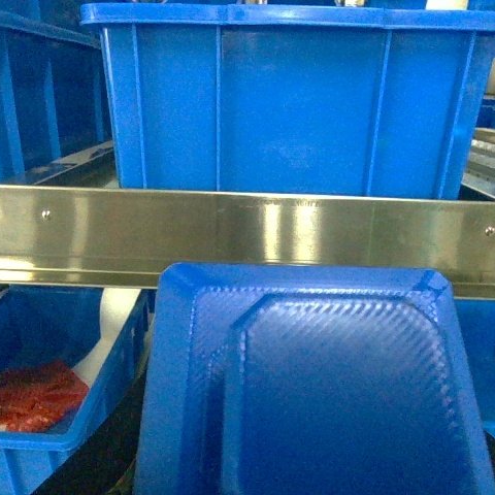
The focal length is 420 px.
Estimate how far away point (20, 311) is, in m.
1.006
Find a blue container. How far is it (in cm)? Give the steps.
Location: (267, 98)
Endpoints: (110, 93), (479, 105)
Span in pixels = sqrt((479 - 110)**2 + (105 - 93)**2) = 369 px
Actual span ~ 30.7 cm
Depth = focal length * actual span / span in pixels = 420 * 30.7 / 369 = 34.9 cm
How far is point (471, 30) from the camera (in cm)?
31.8
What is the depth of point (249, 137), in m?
0.354
